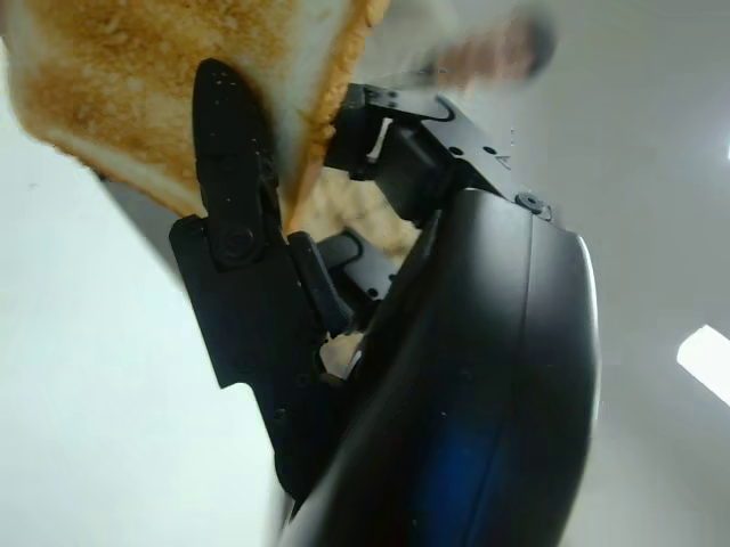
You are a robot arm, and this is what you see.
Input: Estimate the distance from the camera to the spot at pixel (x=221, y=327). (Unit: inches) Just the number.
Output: 2.9
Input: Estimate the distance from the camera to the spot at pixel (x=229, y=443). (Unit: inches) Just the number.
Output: 20.2
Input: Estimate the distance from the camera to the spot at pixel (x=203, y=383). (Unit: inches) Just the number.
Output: 20.1
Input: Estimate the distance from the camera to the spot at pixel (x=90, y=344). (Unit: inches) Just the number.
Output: 14.7
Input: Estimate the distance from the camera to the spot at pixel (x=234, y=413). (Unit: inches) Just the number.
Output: 21.7
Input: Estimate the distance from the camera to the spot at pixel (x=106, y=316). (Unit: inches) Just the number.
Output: 16.0
